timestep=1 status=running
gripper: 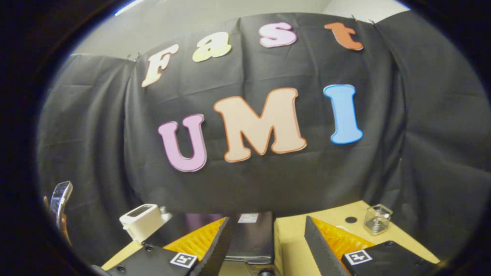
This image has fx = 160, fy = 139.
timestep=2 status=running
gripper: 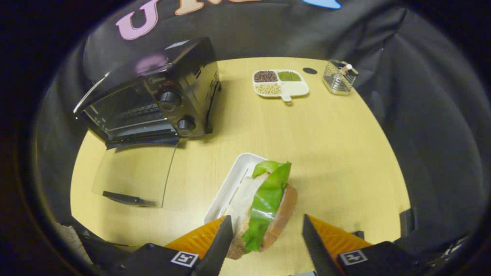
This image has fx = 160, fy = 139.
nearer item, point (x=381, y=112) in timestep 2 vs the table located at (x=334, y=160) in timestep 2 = table located at (x=334, y=160) in timestep 2
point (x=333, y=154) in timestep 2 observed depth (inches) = 11.7
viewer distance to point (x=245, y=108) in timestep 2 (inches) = 15.6
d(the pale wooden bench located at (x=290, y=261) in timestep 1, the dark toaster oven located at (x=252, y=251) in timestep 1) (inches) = 9.1
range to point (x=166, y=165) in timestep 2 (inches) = 12.3
